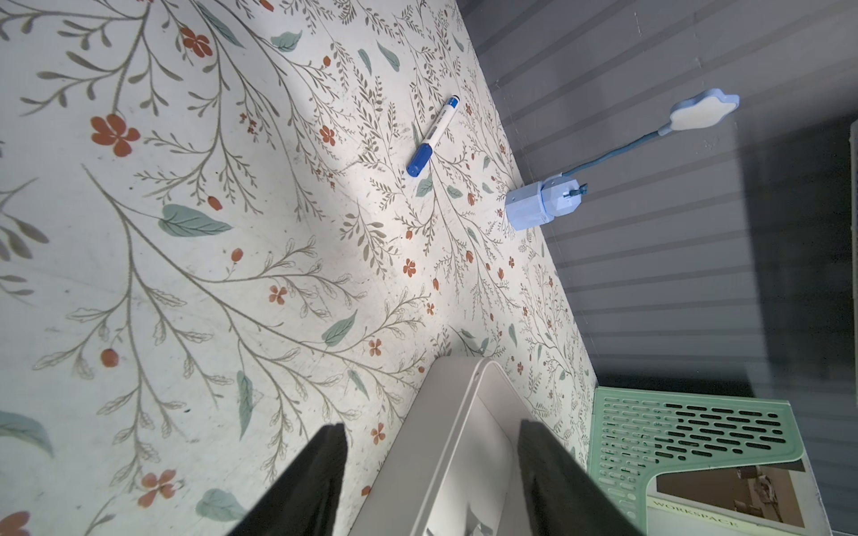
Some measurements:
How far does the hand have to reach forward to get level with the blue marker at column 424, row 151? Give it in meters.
roughly 0.268 m
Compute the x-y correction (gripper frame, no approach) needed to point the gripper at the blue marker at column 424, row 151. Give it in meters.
0.003 m to the left, then 0.048 m up
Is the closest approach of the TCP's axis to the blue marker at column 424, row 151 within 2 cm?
no
